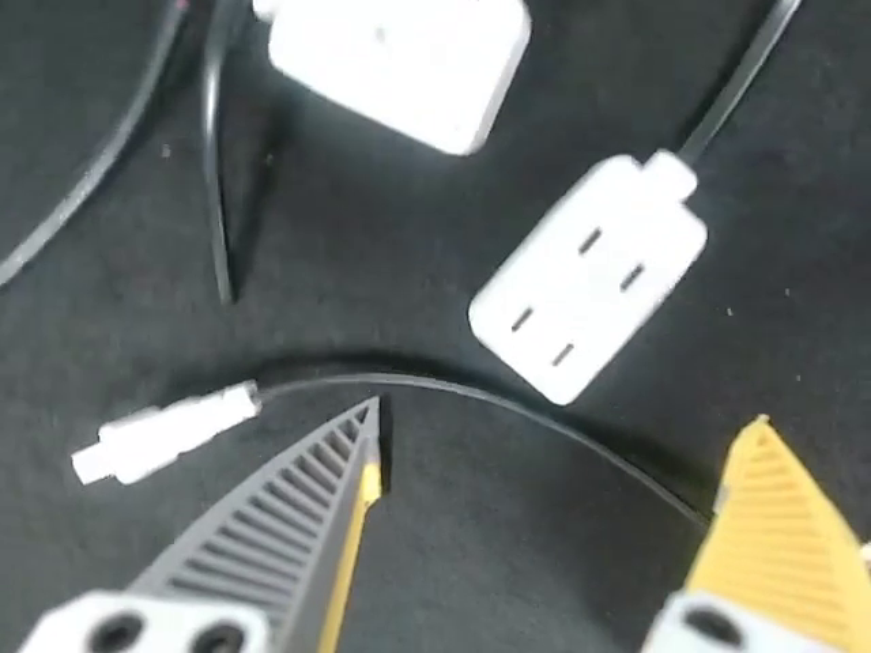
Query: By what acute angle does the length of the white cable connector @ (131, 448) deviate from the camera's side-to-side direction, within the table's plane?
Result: about 26 degrees
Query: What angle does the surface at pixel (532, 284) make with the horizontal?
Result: about 12 degrees
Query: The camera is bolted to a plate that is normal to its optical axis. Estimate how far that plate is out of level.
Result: about 19 degrees
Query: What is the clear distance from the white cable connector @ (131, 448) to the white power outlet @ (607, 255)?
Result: about 6.1 centimeters
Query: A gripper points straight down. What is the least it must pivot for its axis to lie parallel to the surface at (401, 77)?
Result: about 87 degrees
